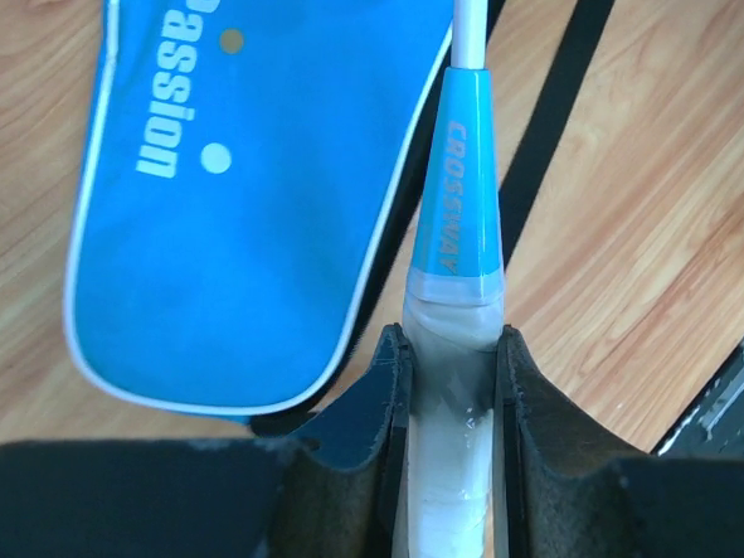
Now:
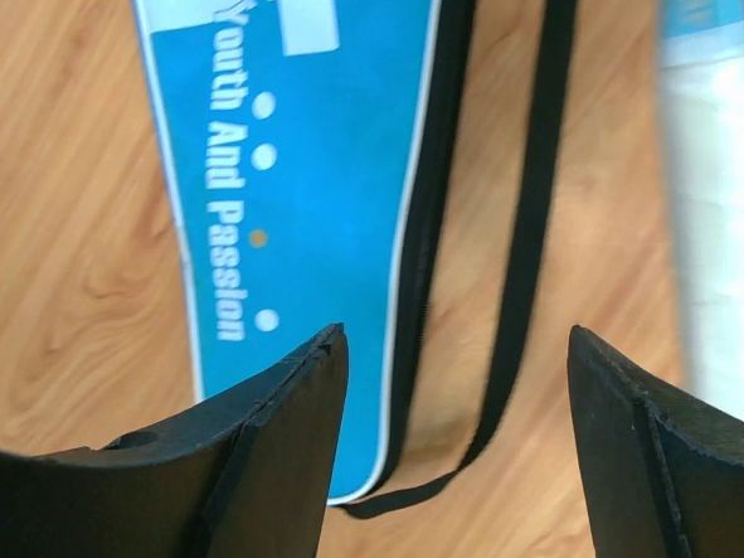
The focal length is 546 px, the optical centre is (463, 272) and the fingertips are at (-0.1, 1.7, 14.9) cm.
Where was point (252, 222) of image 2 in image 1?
[227, 18]
